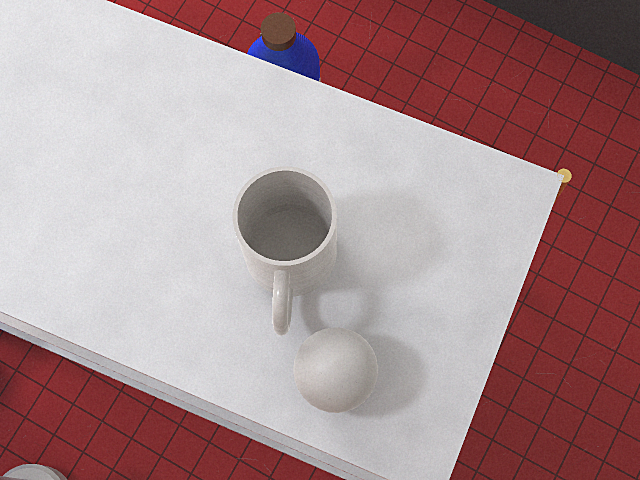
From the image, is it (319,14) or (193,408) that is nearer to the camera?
(193,408)

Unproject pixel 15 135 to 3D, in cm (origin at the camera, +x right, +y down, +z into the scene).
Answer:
(-23.0, -7.9, 73.4)

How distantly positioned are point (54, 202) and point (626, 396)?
58.1 cm

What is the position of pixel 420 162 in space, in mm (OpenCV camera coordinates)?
(75, -58, 723)

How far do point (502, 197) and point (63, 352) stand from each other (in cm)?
48.4

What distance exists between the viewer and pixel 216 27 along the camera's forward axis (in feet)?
3.533

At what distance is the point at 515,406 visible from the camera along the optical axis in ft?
3.139

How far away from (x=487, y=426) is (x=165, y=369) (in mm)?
393

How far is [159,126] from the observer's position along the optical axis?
734 millimetres

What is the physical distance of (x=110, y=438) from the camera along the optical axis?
3.131ft

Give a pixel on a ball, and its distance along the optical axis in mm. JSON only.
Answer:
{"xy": [335, 370], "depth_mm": 625}

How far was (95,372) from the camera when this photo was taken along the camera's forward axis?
97.2 centimetres

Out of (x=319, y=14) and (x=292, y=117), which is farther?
(x=319, y=14)

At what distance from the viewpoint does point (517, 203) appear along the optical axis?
0.713m

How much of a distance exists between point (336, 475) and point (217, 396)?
0.968 ft

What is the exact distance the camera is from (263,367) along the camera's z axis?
683 mm

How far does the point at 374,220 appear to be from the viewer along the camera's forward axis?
2.333 feet

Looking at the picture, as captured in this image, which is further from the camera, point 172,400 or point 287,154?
point 172,400
